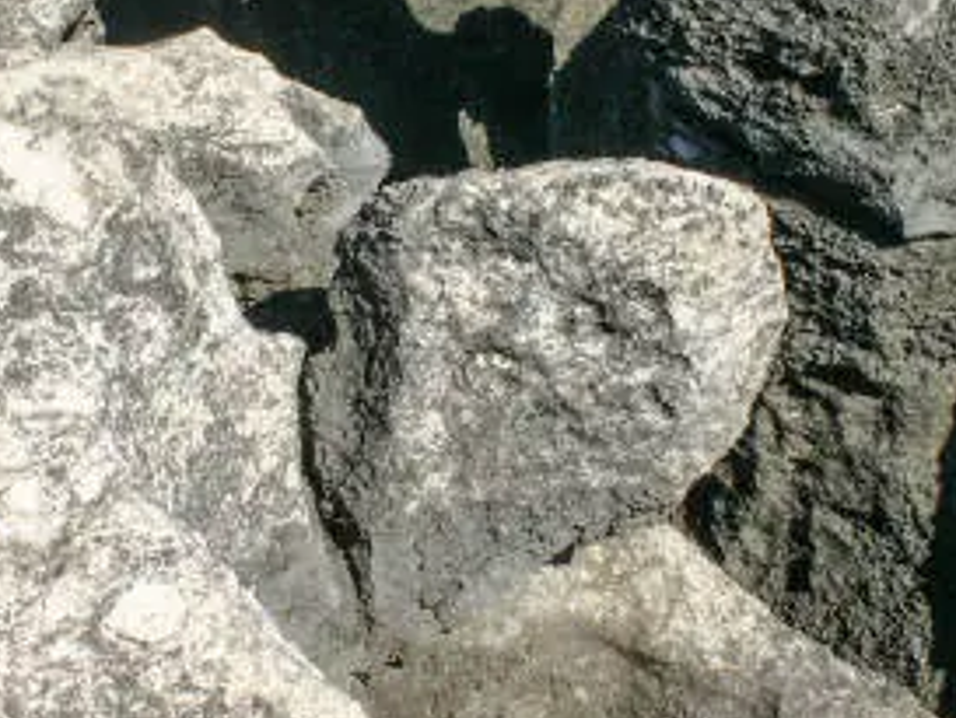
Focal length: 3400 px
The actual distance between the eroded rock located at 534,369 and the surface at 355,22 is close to 0.87 m.
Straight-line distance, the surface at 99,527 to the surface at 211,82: 0.65 m.
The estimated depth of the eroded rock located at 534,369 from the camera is 2.86 m.
